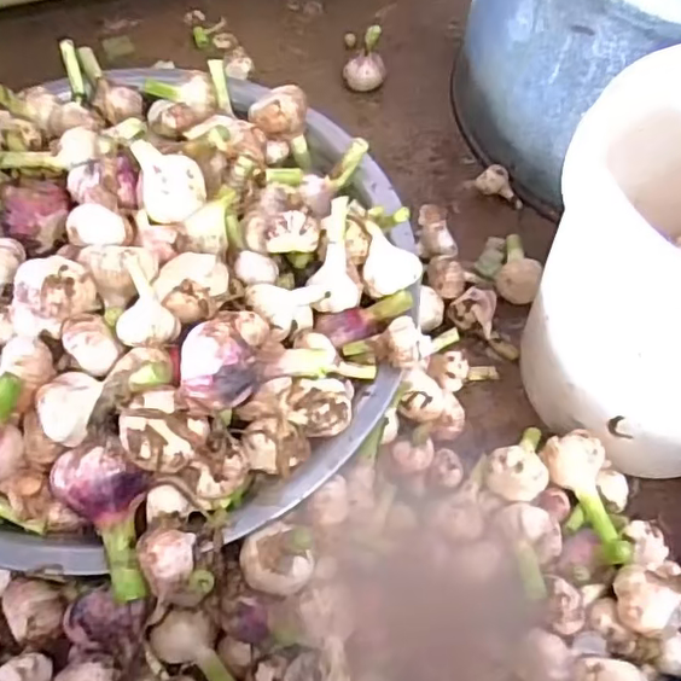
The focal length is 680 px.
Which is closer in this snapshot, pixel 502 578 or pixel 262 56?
pixel 502 578

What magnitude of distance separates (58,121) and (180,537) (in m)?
0.465

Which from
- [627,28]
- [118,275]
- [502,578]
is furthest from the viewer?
[627,28]

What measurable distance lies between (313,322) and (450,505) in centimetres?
22.1

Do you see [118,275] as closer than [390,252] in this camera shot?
Yes

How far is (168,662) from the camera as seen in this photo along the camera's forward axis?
59.4 centimetres

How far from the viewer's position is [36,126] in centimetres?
69.7

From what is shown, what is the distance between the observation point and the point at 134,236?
1.961 ft

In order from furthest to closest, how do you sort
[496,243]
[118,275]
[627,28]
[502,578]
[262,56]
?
[262,56], [496,243], [627,28], [502,578], [118,275]

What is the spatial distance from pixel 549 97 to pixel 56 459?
0.653m

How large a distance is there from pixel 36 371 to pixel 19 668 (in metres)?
0.219

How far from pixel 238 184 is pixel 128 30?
60.0cm

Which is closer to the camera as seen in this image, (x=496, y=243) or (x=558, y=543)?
(x=558, y=543)

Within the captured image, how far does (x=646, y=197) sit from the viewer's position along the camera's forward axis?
0.733 metres

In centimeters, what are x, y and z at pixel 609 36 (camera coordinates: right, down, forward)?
(27.0, -30.5, 68.4)

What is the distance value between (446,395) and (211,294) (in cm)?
29.9

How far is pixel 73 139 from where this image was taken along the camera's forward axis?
0.643m

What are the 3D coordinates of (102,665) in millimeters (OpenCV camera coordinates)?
(-182, 249, 521)

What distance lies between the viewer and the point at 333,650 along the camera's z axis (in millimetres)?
530

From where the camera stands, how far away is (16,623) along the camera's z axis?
0.524 meters

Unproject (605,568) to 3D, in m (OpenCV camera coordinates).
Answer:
(0.244, 0.210, 0.628)

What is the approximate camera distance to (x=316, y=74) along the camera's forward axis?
100.9cm

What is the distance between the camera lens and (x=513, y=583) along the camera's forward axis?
59.4 centimetres
